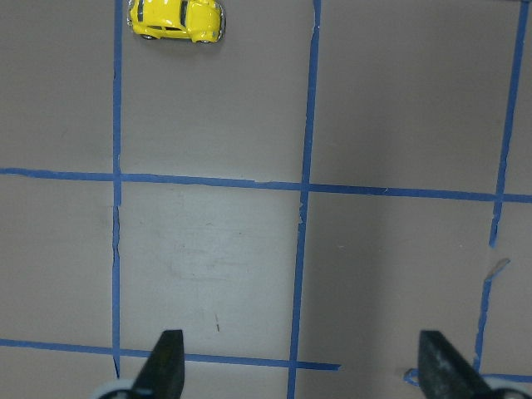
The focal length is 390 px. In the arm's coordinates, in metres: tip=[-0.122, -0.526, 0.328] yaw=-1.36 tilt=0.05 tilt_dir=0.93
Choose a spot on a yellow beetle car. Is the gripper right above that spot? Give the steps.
Yellow beetle car: pixel (176, 20)
Going straight down, the gripper lands at: (288, 226)
Offset right in the image ~ -0.124 m
Offset up in the image ~ 0.243 m
Image right, in the arm's axes = (cos(yaw), sin(yaw)) = (cos(-1.36), sin(-1.36)) = (0.209, -0.978)
Image up, in the arm's axes = (-sin(yaw), cos(yaw)) = (0.978, 0.209)
Move = offset right * image right + offset up * image up = -0.124 * (0.209, -0.978) + 0.243 * (0.978, 0.209) = (0.212, 0.172) m
Goal = tip + move = (-0.122, -0.526) + (0.212, 0.172) = (0.090, -0.354) m
Length of the move = sqrt(0.212**2 + 0.172**2) = 0.273 m
Lined up (within 0.02 m)? 0.273 >= 0.02, so no
